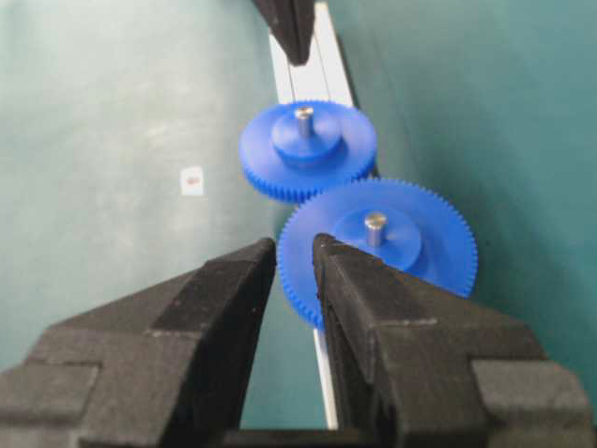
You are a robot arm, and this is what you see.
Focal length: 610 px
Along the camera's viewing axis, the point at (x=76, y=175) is 52.2 cm out.
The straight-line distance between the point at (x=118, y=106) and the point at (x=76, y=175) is 9.0 cm.
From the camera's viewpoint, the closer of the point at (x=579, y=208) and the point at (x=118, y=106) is the point at (x=579, y=208).
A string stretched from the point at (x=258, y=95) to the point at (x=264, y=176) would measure 16.2 cm.
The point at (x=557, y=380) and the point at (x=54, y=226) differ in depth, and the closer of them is the point at (x=557, y=380).
